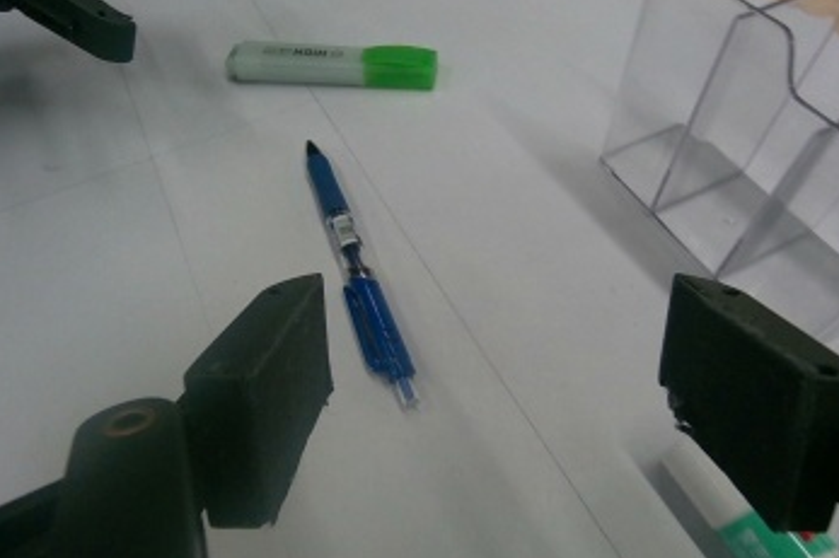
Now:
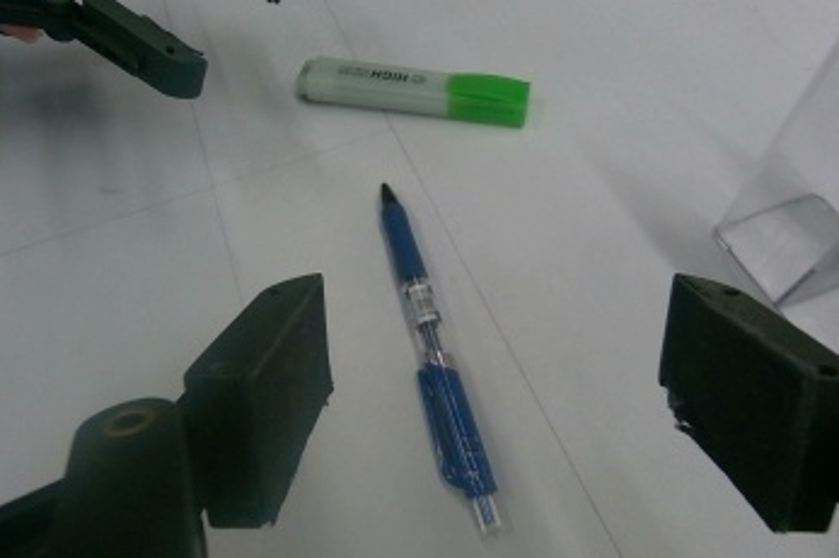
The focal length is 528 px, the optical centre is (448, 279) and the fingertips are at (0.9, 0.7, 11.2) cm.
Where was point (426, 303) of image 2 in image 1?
[348, 229]
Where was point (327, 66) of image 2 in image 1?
[253, 48]
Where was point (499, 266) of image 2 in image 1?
[414, 200]
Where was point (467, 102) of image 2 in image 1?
[381, 70]
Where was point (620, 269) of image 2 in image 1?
[521, 195]
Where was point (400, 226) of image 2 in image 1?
[323, 172]
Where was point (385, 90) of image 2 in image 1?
[307, 65]
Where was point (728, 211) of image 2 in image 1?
[607, 139]
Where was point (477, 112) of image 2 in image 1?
[391, 79]
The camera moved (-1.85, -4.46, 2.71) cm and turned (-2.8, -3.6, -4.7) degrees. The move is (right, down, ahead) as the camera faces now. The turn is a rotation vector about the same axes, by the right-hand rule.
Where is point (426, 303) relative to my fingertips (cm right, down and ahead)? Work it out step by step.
In image 1: (348, 229)
Lens distortion: small
Without the rotation = (348, 229) rotated by (2.8, 3.6, 4.7) degrees = (387, 197)
Disparity in y = 197 − 303 = -106 px
Pixels from centre = 197 − 279 = -82 px
Depth = (focal length × move down − pixels from centre × move ahead) / disparity = (528 × (-4.46) − (-82) × 2.71) / (-106) = (-2354.88 − (-222.22)) / (-106) = -2132.66 / (-106) = 20.1 cm
Right of the camera = (x − centre x) × depth / focal length = (426 − 448) × 20.1 / 528 = -0.8 cm
Down from the camera = (y − centre y) × depth / focal length = (303 − 279) × 20.1 / 528 = 0.9 cm
From the fingertips = (right, down, depth) − fingertips = (-0.8, 0.9, 20.1) − (0.9, 0.7, 11.2) = (-1.7, 0.2, 8.9) cm
Would closing now pinch that exact spot? no
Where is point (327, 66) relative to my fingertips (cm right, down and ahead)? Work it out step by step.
In image 1: (253, 48)
Lens distortion: small
Without the rotation = (253, 48) rotated by (2.8, 3.6, 4.7) degrees = (306, 8)
Disparity in y = 8 − 66 = -58 px
Pixels from centre = 8 − 279 = -271 px
Depth = (focal length × move down − pixels from centre × move ahead) / disparity = (528 × (-4.46) − (-271) × 2.71) / (-58) = (-2354.88 − (-734.41)) / (-58) = -1620.47 / (-58) = 27.9 cm
Right of the camera = (x − centre x) × depth / focal length = (327 − 448) × 27.9 / 528 = -6.4 cm
Down from the camera = (y − centre y) × depth / focal length = (66 − 279) × 27.9 / 528 = -11.3 cm
From the fingertips = (right, down, depth) − fingertips = (-6.4, -11.3, 27.9) − (0.9, 0.7, 11.2) = (-7.3, -12.0, 16.7) cm
Would closing now pinch that exact spot? no
